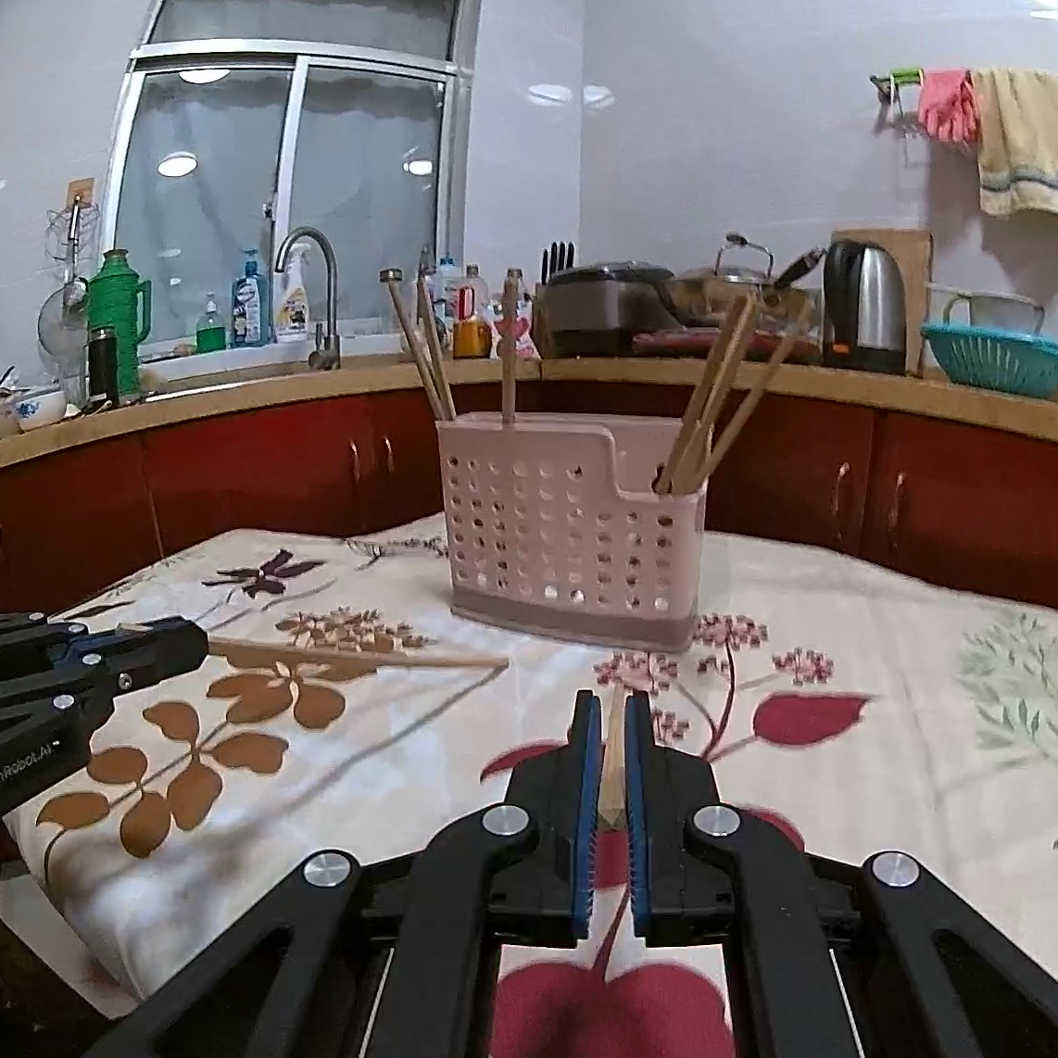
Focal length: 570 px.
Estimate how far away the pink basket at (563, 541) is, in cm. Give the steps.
Actual size ≈ 15.2 cm
Edges: (563, 638), (573, 415)
Size in pixels = √((573 - 563)² + (638 - 415)²) = 223 px
Distance from the camera = focal length × actual size / size in pixels = 570 × 15.2 / 223 = 38.9 cm
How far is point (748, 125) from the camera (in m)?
1.179
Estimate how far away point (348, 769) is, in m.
0.256
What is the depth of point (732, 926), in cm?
6.3
